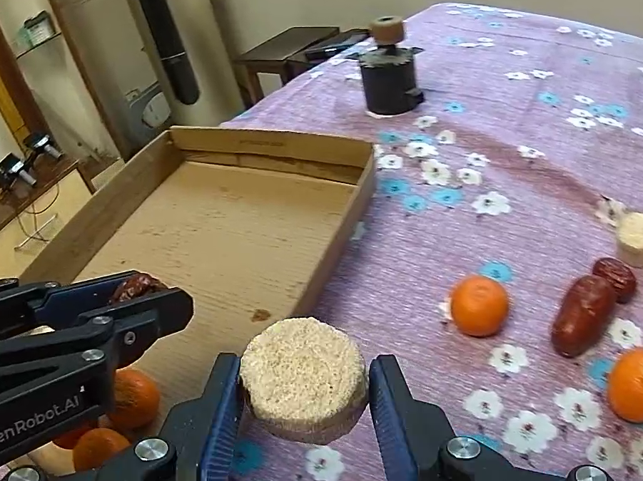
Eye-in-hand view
**Question:** Looking at this photo, what's the depth of the orange at (639, 388)? Use a full sentence.
**Answer:** The distance from the camera to the orange at (639, 388) is 0.152 m.

**Question:** What's the length of the vector from the orange at (639, 388) to the round beige cake at (301, 372)? Use a full sentence.
**Answer:** The distance of the orange at (639, 388) from the round beige cake at (301, 372) is about 0.164 m.

**Question:** Does a 0.06 m opening suffice to grasp the round beige cake at (301, 372) across its width?
**Answer:** Yes.

**Question:** Let me know the depth of the round beige cake at (301, 372). Use a full sentence.
**Answer:** The z-distance from the camera to the round beige cake at (301, 372) is 0.108 m.

